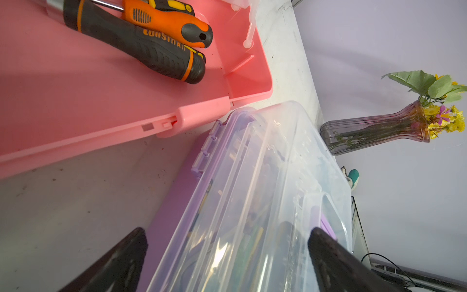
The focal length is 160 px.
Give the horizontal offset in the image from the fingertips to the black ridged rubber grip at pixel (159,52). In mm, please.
left 67 millimetres
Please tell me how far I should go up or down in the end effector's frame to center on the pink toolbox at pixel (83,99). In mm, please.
up 58 millimetres
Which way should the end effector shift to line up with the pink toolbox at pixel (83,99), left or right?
left
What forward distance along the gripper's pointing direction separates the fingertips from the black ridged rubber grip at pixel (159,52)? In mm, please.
about 113 millimetres
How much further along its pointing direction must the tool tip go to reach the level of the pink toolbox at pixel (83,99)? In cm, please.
about 7.3 centimetres
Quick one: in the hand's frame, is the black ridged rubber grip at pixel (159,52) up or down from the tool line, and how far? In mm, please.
up 91 millimetres
